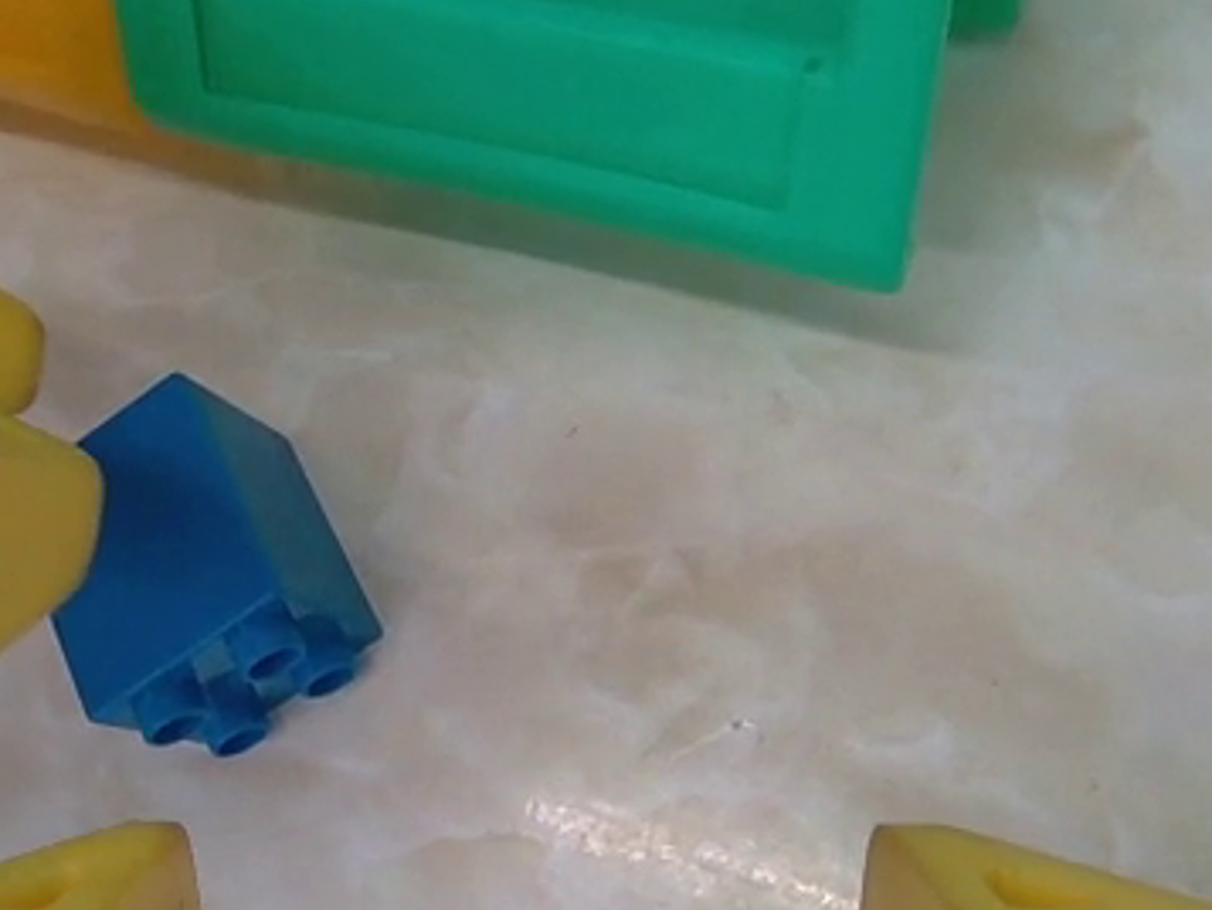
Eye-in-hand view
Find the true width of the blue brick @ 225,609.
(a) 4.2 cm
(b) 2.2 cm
(a)
